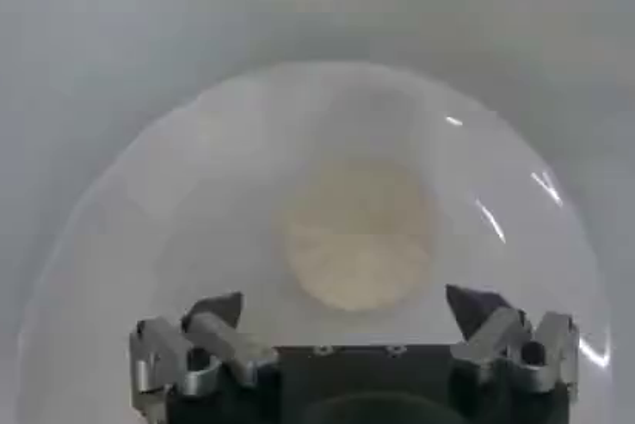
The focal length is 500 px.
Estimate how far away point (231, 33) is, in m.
0.273
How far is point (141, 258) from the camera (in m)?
0.244
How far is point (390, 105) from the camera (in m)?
0.270
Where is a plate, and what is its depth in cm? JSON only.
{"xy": [168, 241], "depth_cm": 24.9}
